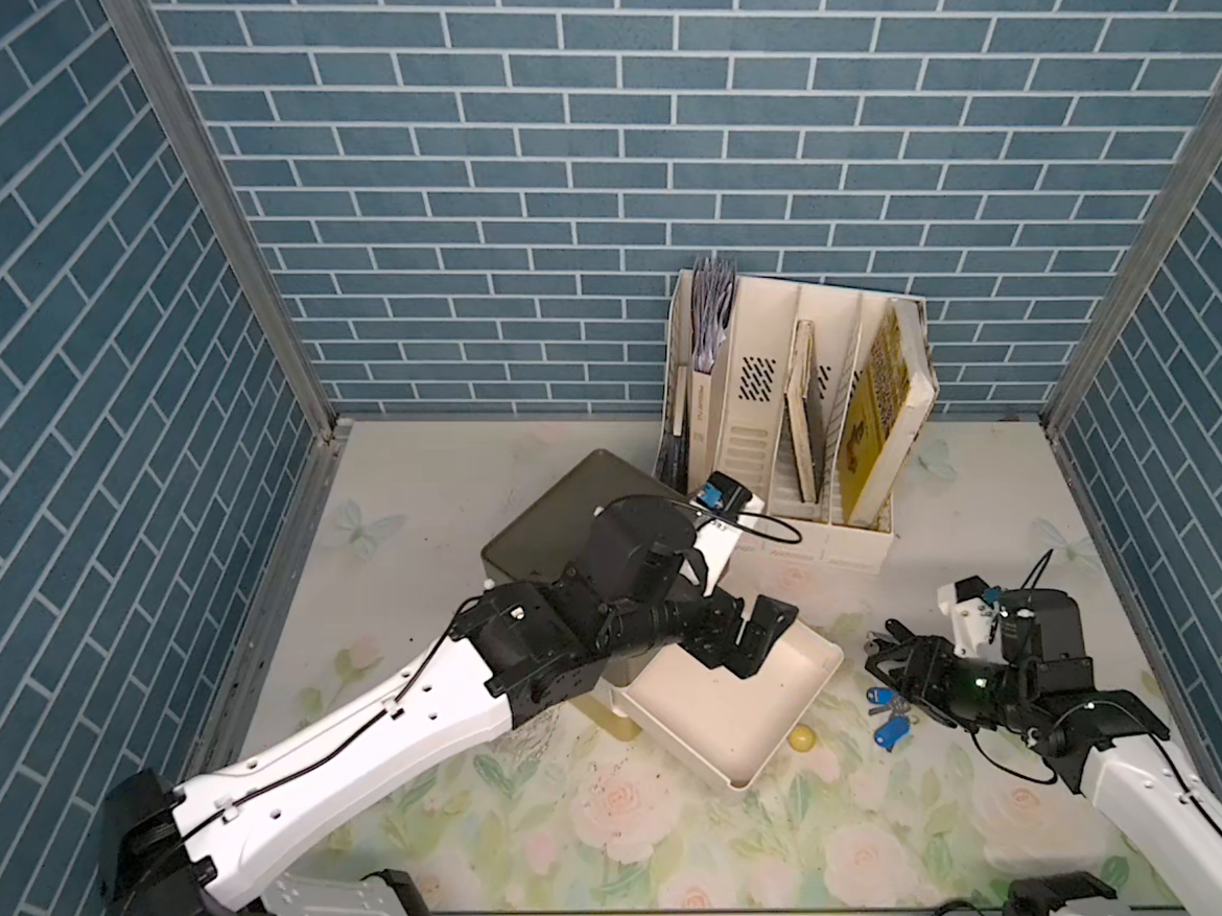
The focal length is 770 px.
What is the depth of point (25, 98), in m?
0.684
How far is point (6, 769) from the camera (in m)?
0.665
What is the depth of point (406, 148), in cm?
92.9
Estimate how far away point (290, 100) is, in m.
0.886
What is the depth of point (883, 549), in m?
1.018
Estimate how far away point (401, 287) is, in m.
1.084
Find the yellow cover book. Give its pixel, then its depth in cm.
(899, 392), 91.6 cm
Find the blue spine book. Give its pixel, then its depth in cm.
(709, 330), 90.1 cm
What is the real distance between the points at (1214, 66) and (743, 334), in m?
0.609
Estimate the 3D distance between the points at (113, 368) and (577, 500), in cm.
49.8
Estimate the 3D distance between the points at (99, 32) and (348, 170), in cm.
25.9
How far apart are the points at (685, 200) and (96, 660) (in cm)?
83.1
